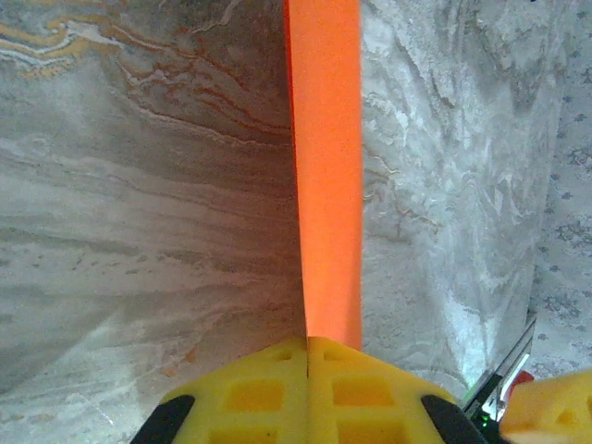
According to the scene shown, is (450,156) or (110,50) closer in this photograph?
(110,50)

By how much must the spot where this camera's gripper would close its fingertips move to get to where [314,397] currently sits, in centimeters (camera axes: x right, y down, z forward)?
(0.1, -0.4, -3.0)

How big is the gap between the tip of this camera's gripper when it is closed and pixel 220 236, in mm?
46

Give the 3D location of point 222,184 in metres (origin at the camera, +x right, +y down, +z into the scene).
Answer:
(-0.024, -0.012, 0.112)

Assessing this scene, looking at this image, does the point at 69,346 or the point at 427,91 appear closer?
the point at 69,346

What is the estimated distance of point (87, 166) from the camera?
84mm

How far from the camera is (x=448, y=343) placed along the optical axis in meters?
0.290

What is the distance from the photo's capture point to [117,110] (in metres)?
0.087

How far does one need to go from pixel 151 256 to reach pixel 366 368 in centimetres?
6.3

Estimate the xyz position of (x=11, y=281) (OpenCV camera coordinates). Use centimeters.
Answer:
(-6.2, 1.3, 7.7)

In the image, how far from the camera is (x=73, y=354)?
3.48 inches

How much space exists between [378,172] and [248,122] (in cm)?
8.2

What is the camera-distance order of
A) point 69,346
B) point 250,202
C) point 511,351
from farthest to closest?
point 511,351 > point 250,202 > point 69,346

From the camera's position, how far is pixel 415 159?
201mm

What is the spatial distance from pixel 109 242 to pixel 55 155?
23 mm

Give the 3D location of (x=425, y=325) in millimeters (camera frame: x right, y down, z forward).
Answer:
(87, 71, 251)

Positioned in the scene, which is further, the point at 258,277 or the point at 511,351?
the point at 511,351

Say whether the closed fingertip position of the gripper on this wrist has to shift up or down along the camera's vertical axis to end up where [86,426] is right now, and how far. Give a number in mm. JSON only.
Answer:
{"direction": "down", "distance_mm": 18}

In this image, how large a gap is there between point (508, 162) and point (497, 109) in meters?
0.069

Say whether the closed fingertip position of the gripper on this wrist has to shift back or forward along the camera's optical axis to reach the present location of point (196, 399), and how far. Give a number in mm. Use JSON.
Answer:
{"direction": "back", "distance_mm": 30}

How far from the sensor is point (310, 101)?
128mm

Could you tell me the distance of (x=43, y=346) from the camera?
83 millimetres

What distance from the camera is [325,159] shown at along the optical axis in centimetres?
14.0

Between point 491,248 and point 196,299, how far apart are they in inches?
12.22

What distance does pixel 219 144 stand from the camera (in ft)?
0.358

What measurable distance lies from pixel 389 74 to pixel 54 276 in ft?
0.508

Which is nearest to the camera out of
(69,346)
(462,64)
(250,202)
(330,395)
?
(330,395)
